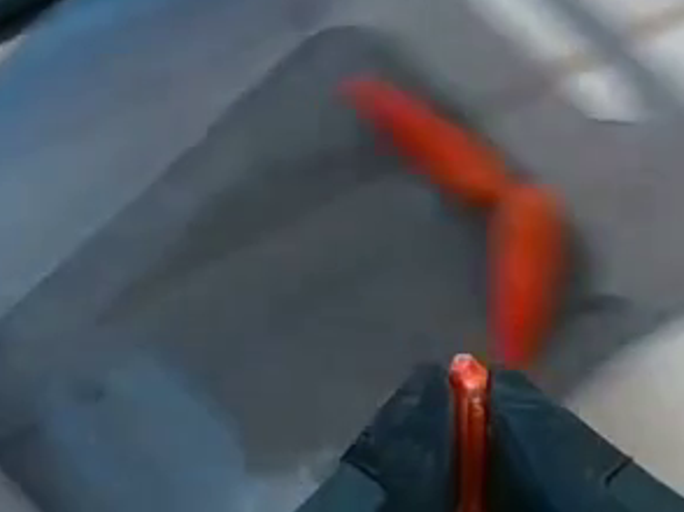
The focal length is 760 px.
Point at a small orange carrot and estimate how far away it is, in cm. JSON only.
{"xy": [452, 159], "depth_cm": 22.9}
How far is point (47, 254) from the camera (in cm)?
22.8
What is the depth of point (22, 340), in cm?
22.6
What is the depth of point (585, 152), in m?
0.235
